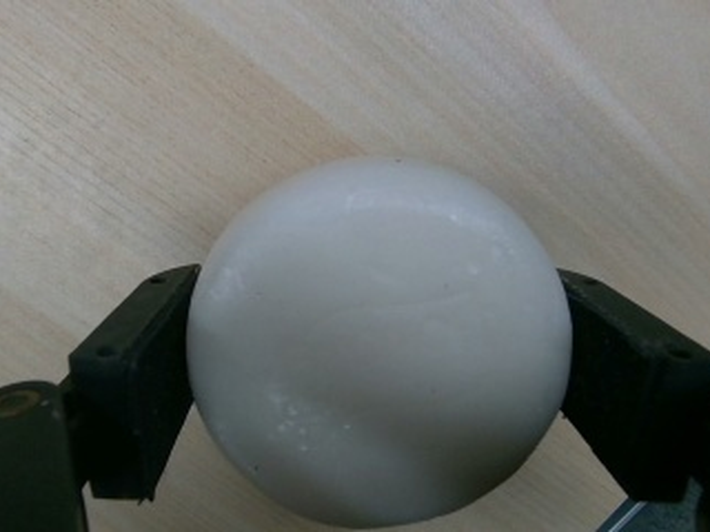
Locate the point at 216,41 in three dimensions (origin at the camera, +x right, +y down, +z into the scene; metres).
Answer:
(-0.032, -0.052, 0.110)

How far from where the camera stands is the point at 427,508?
79 millimetres

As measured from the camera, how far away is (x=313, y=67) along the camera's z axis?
0.11m

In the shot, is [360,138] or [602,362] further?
[360,138]

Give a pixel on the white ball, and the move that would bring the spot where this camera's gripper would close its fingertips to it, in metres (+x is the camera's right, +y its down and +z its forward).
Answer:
(378,338), offset (0.002, 0.004, -0.040)

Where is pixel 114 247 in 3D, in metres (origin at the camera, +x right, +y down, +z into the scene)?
(-0.060, -0.005, 0.117)

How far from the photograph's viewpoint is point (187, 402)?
0.08 metres

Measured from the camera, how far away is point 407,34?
11.3cm

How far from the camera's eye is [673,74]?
0.12 m

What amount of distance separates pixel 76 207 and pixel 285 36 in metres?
0.07

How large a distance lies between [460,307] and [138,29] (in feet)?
0.32

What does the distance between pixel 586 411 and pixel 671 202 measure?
0.07 m

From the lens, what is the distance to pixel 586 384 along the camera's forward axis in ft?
0.27

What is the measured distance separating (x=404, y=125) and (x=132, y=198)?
6.9 cm

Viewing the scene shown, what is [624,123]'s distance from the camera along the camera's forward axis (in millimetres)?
121

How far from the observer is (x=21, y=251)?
0.12 m

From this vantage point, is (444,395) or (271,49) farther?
(271,49)
